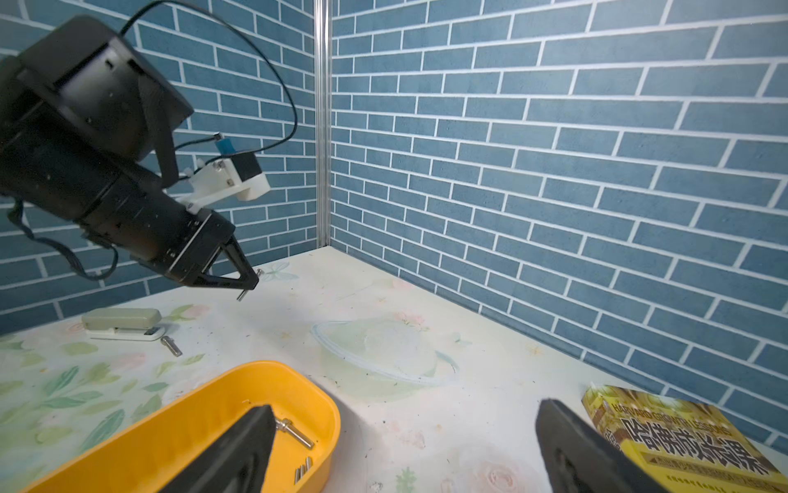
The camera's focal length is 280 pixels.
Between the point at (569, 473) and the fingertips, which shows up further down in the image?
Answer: The point at (569, 473) is further down in the image.
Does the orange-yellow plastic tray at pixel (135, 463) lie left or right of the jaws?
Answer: The answer is left.
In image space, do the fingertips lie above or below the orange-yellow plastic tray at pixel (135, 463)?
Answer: In the shot, the fingertips are above the orange-yellow plastic tray at pixel (135, 463).
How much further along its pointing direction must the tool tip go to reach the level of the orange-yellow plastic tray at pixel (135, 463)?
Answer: 90 mm from the fingertips.
